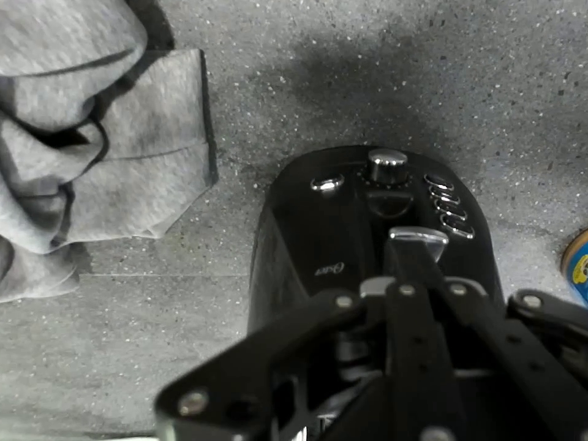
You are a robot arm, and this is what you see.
distance between the spot at pixel (70, 420) and the spot at pixel (237, 177) (inches) = 14.2
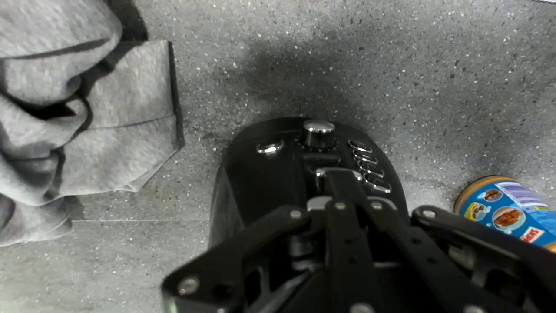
distance between the black two-slice toaster seen at (260, 178) and the silver-topped browning dial seen at (319, 132) (inches) = 2.1
